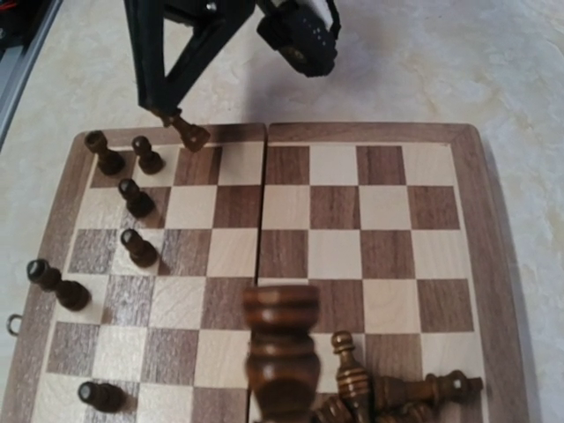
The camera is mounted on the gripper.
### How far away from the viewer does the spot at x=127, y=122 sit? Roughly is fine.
14 inches.

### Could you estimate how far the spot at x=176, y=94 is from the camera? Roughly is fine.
10 inches.

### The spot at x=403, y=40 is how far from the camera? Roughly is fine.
15 inches.

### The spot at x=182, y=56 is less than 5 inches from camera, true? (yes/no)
No.

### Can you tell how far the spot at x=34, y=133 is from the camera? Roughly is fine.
14 inches.

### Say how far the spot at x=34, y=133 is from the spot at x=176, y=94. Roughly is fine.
7 inches.

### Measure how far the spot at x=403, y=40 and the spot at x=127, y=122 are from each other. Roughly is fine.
10 inches.

